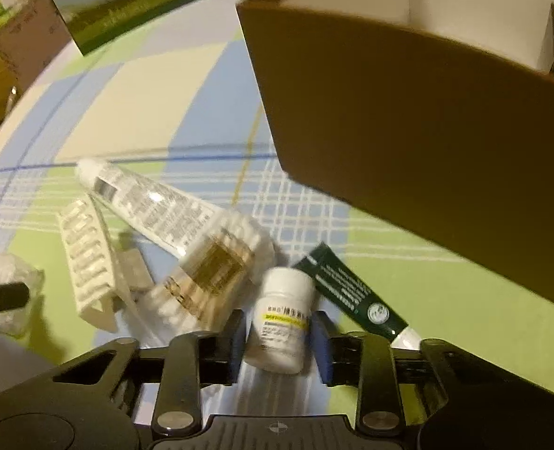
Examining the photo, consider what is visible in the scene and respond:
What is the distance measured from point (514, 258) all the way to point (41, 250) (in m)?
0.322

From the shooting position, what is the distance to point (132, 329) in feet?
0.611

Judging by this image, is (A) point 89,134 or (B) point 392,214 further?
(A) point 89,134

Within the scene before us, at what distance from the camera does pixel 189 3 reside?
0.445m

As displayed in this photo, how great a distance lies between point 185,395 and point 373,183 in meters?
0.140

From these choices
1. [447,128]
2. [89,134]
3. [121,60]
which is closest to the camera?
[447,128]

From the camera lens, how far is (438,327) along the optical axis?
15.6cm

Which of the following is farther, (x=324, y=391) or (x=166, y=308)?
(x=166, y=308)

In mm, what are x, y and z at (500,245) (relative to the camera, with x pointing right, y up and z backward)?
(108, -9, -145)

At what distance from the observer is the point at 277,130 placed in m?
0.189

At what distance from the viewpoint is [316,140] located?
0.573 ft

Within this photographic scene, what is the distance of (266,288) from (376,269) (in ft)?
0.200

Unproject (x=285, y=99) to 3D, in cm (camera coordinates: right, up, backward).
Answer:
(0.4, 6.1, -16.3)

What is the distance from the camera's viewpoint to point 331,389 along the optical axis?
0.150 m

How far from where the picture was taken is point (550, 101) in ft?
0.258

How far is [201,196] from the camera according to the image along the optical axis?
0.765 feet

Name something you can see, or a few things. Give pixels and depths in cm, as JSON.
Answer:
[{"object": "brown cardboard box", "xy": [457, 135], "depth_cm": 11.7}, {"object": "white toothpaste tube", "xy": [147, 208], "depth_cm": 22.1}, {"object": "small white pill bottle", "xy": [282, 318], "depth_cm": 15.0}, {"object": "dark green tube", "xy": [351, 292], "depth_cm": 16.5}]

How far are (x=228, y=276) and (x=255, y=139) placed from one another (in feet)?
0.393
